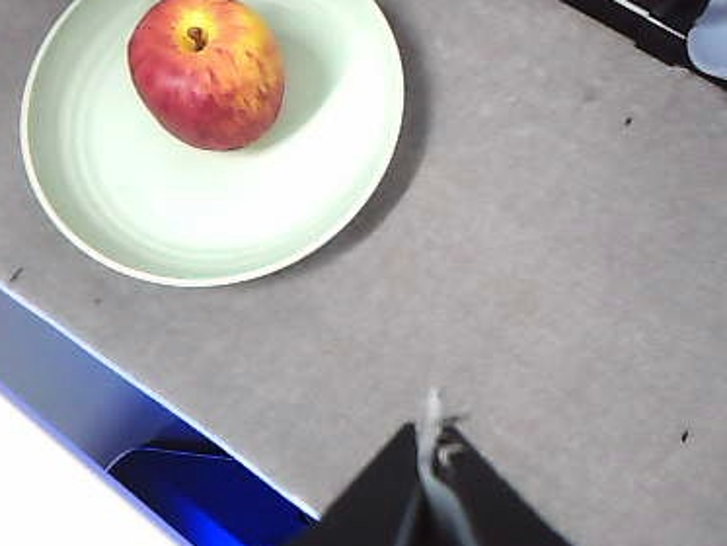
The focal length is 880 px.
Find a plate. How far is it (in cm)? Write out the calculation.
Location: (112, 192)
Edge pixels: (22, 111), (404, 111)
Apparent span = 404 - 22 = 382 px
Real span ≈ 19.8 cm
Depth = focal length × real span / apparent span = 880 × 19.8 / 382 = 45.6 cm
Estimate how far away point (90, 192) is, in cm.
45.8
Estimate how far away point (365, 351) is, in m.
0.44
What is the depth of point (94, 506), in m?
0.42
